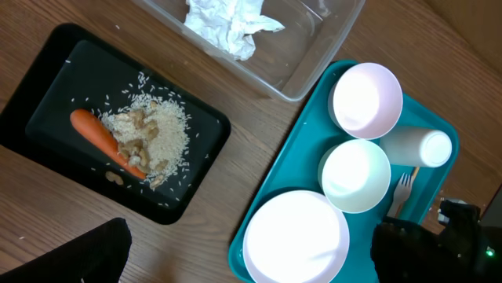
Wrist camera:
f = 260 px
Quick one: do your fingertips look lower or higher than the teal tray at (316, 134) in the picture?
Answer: lower
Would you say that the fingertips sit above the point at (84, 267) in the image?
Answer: yes
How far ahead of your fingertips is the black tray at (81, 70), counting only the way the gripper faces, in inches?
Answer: 12.1 inches
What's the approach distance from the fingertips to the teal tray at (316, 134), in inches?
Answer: 13.0 inches
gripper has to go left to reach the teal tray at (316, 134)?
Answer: no
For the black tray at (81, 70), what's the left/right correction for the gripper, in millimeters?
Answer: 251 millimeters left
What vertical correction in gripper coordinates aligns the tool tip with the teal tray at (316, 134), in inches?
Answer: 4.3 inches down
